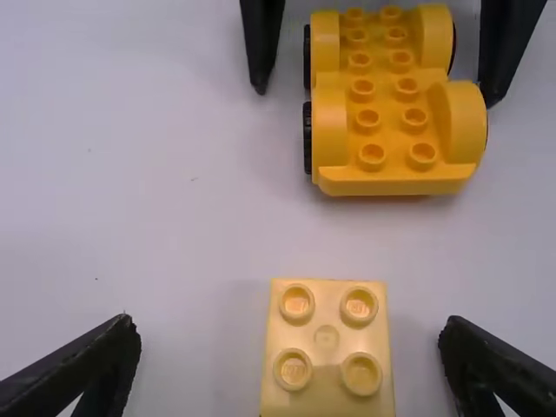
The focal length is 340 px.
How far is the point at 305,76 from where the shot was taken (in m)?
0.151

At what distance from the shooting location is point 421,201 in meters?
0.128

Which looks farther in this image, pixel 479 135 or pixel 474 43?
pixel 474 43

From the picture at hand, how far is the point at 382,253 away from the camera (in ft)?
0.388

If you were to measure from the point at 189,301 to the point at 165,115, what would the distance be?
0.092 metres

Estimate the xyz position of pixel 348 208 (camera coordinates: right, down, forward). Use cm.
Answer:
(2.4, -0.1, 12.8)

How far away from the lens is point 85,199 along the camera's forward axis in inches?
5.46

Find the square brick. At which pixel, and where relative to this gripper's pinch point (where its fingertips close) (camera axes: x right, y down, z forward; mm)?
(327,337), offset (10, -3, -9)

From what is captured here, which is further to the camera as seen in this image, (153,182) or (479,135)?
(153,182)

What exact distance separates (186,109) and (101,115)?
42mm

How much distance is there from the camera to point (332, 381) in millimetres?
81

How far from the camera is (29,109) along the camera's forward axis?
17.0 cm

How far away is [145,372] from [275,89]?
13.0 centimetres

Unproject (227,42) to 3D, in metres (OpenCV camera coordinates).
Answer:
(-0.032, -0.094, 0.186)

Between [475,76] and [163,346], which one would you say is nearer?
[163,346]

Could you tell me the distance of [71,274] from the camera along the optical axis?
0.122 metres

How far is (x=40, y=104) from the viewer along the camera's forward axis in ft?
0.559
